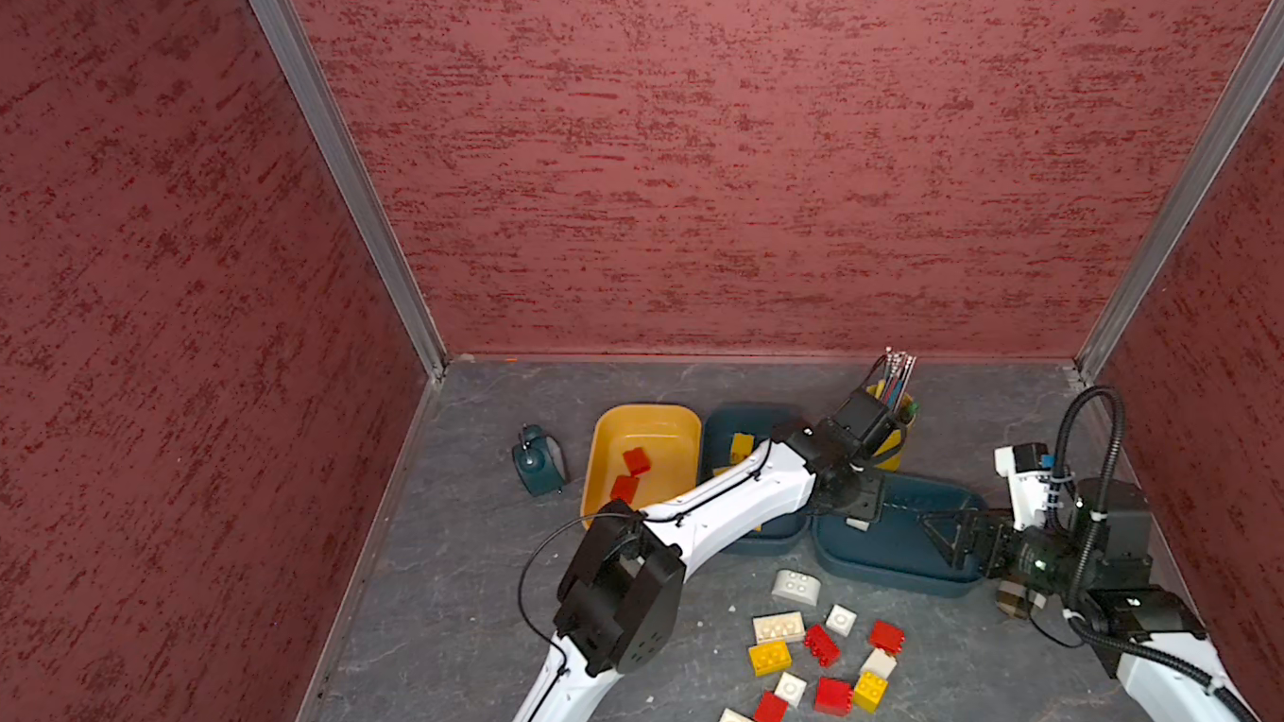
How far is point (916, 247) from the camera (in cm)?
109.5
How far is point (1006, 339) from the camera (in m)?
1.260
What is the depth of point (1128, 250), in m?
1.111
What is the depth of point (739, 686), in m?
0.873
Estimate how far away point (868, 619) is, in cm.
93.2
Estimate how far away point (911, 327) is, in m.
1.226
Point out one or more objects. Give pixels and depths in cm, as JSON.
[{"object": "white curved lego", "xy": [789, 583], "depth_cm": 94.4}, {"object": "small white lego", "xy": [790, 687], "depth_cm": 86.3}, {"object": "yellow lego", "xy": [772, 657], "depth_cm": 89.0}, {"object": "red lego", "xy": [830, 696], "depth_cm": 86.1}, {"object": "small white lego", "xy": [839, 618], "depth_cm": 92.7}, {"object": "red lego", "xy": [769, 712], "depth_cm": 84.0}]
